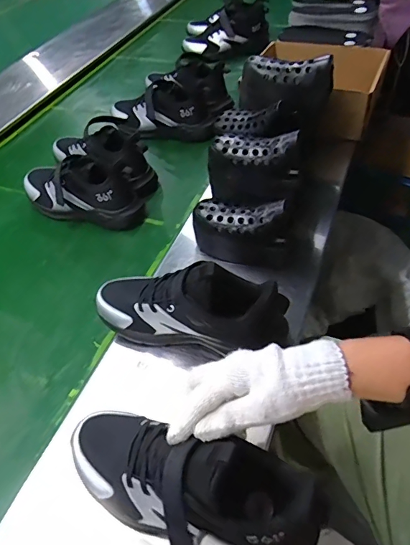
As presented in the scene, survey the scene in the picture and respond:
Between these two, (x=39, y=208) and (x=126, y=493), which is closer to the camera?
(x=126, y=493)

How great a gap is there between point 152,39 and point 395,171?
931 millimetres

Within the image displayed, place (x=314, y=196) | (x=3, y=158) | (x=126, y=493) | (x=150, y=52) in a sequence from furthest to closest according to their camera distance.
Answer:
(x=150, y=52), (x=3, y=158), (x=314, y=196), (x=126, y=493)

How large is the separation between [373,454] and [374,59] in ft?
2.716

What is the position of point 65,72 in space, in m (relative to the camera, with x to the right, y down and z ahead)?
(-0.461, -0.665, 1.374)

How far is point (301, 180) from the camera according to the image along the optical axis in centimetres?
61.7

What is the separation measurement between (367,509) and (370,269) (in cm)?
58.7

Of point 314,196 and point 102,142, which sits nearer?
point 314,196

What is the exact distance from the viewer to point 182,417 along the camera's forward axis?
1.216 feet

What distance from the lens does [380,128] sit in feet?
3.573

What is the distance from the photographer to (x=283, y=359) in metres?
0.356

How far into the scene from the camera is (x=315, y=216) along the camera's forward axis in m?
0.671

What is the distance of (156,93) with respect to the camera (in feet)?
2.997

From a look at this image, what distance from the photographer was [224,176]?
2.118 ft

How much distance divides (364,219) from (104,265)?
2.444ft

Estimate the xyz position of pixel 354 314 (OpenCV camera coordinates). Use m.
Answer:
(0.373, 0.104, 1.036)

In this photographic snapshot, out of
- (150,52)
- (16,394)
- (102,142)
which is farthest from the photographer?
(150,52)

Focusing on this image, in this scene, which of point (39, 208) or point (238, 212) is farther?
point (39, 208)

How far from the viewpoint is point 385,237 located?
1098 millimetres

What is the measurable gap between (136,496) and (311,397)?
7.44 inches

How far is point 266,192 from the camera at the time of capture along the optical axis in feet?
2.039

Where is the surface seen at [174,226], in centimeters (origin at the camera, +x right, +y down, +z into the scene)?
(-5.6, -8.5, 76.0)

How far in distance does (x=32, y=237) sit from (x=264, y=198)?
1.413 feet
